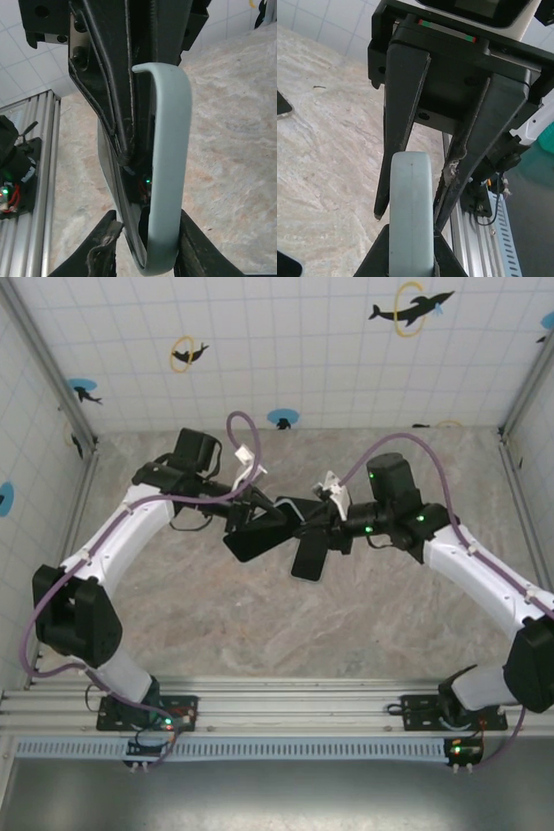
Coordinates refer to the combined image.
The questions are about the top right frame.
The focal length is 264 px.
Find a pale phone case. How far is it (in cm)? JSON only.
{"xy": [411, 186], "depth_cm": 6.7}
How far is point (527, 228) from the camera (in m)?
0.559
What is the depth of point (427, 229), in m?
0.062
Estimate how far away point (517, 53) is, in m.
0.134
